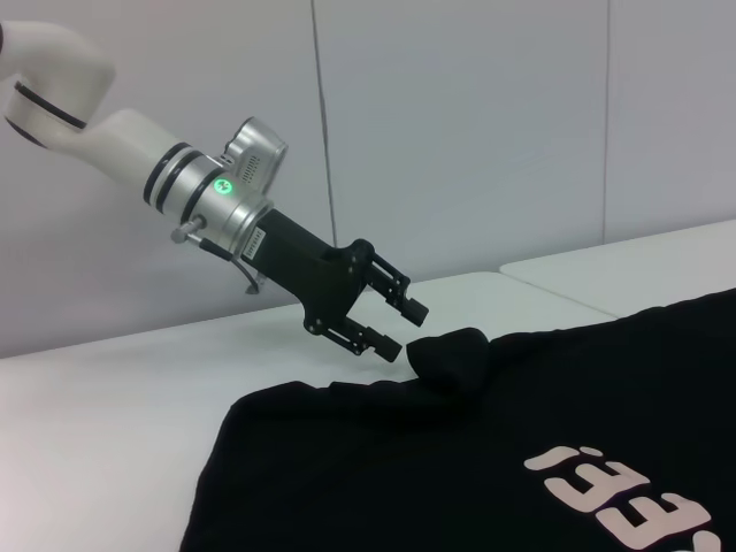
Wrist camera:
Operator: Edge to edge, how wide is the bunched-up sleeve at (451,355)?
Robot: 6.1 cm.
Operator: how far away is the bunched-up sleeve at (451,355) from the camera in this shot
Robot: 54.5 cm.
